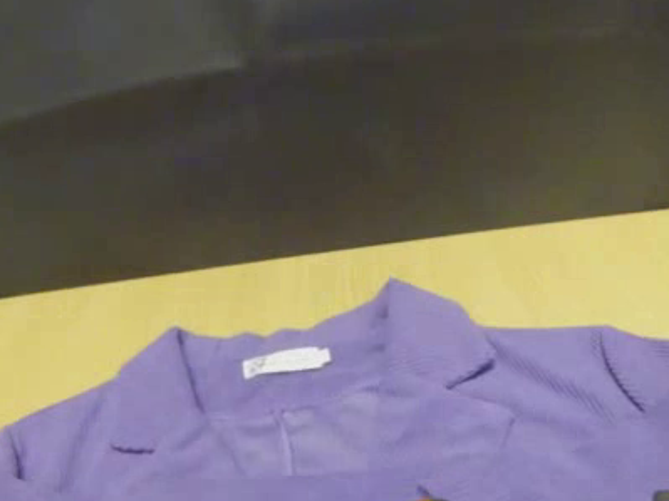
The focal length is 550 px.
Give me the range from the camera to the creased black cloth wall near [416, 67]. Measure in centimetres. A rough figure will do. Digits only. 41
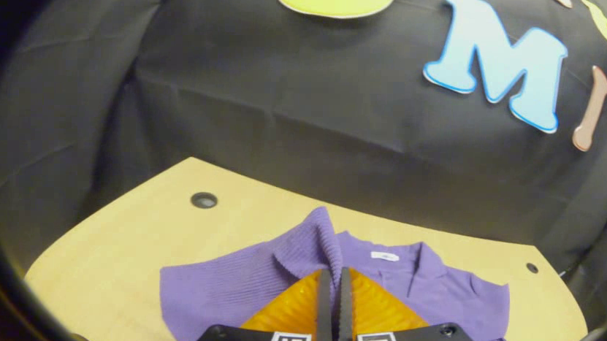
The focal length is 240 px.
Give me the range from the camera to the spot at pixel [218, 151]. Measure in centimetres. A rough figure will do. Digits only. 59
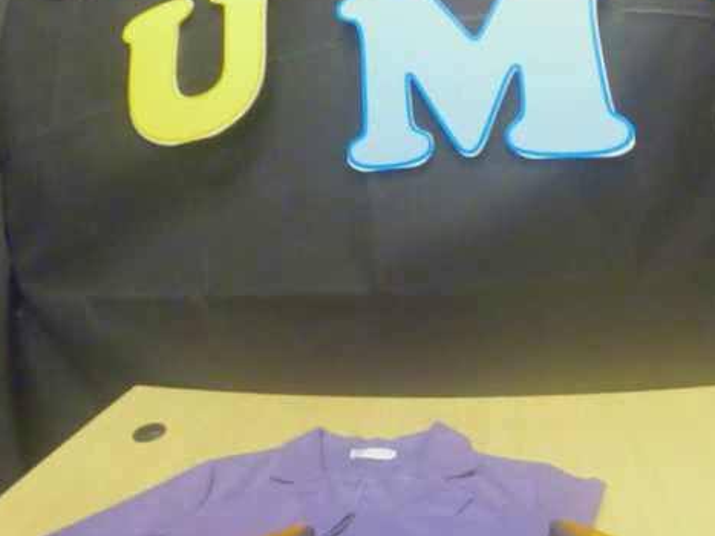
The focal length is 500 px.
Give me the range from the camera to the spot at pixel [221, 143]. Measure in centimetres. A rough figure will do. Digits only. 67
